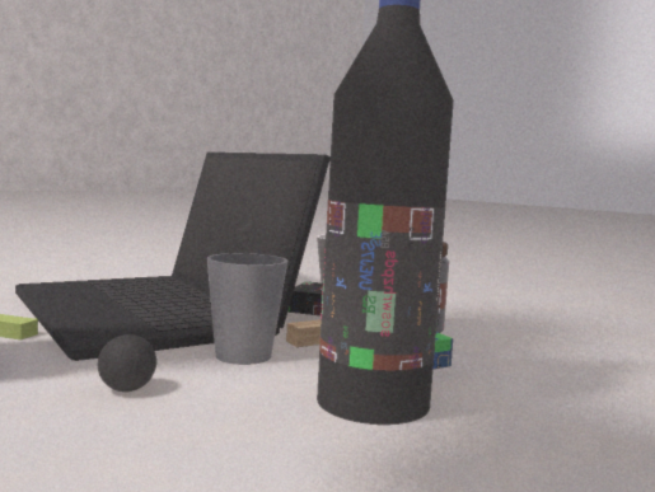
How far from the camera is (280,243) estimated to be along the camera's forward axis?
679 mm

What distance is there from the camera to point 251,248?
72.8 centimetres

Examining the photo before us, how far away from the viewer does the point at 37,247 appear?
117.6 centimetres

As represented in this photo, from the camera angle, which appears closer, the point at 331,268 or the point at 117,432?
the point at 117,432

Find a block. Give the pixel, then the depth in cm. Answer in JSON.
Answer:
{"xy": [8, 326], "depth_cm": 59.0}

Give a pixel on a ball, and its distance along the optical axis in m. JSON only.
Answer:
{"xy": [126, 362], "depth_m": 0.451}

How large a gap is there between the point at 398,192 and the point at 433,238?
0.044 meters

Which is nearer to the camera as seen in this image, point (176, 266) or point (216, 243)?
point (216, 243)

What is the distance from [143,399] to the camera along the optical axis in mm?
457

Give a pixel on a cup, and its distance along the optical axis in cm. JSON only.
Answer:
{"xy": [244, 305], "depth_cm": 53.5}

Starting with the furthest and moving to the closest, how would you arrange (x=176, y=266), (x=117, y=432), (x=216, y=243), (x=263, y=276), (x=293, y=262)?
(x=176, y=266), (x=216, y=243), (x=293, y=262), (x=263, y=276), (x=117, y=432)

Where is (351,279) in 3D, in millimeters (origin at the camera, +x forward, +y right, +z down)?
(427, 17, 23)

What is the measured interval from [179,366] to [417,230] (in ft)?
0.822

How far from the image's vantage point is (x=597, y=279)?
1.164m

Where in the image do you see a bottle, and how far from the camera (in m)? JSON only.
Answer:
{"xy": [386, 221], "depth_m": 0.415}

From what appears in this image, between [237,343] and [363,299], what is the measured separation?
6.55 inches

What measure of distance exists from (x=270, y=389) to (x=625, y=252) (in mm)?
1480

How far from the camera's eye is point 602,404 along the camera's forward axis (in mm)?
493

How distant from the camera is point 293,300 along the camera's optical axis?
752 mm

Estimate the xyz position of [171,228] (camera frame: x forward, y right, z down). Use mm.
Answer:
(1643, -418, -48)

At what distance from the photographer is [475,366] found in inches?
22.71
